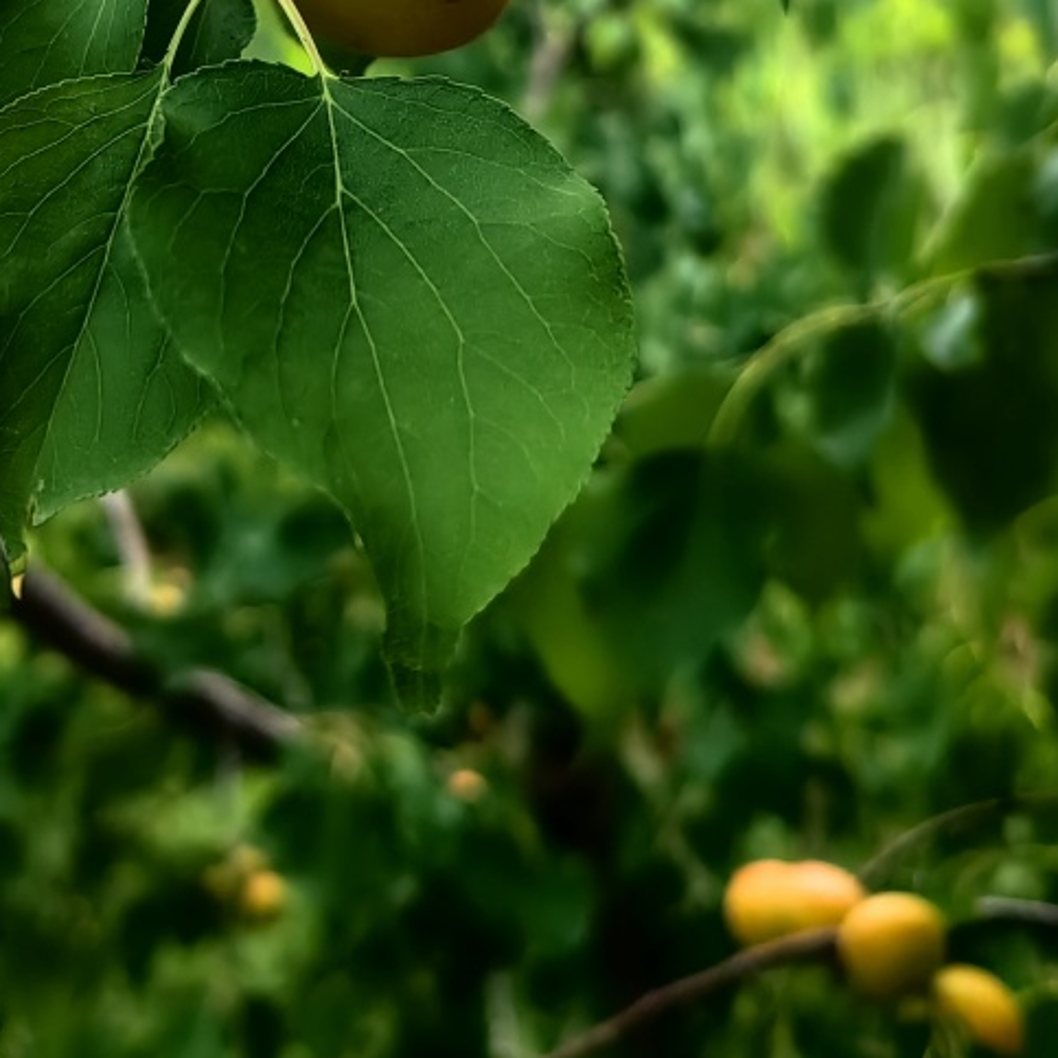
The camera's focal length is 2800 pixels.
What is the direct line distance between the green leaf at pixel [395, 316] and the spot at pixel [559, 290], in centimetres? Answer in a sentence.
The straight-line distance between the green leaf at pixel [395, 316] and the spot at pixel [559, 290] is 2.0 centimetres.
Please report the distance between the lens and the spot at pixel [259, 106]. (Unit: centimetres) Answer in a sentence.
The camera sees the spot at pixel [259, 106] at a depth of 34.0 centimetres.
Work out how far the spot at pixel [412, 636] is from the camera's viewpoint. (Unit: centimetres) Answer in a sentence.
The picture puts the spot at pixel [412, 636] at a depth of 31.3 centimetres.
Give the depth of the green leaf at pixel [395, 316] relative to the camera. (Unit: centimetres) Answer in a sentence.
From the lens, the green leaf at pixel [395, 316] is about 32.7 centimetres away.
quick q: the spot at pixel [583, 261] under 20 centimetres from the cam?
no
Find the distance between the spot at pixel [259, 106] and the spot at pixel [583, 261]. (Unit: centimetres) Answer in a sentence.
The actual distance between the spot at pixel [259, 106] and the spot at pixel [583, 261] is close to 4.3 centimetres.
